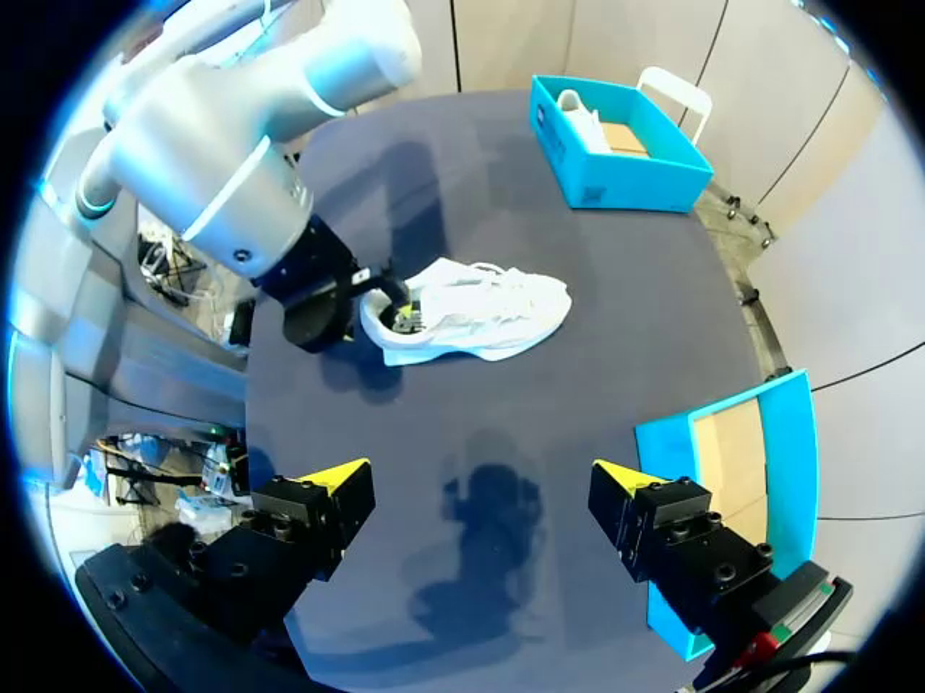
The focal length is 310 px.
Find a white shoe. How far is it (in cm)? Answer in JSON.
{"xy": [486, 311], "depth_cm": 36.5}
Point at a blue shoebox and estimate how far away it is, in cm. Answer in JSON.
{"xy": [662, 181], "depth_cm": 43.4}
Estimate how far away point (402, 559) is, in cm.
35.7
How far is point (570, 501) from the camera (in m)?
0.378
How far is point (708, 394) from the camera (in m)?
0.412
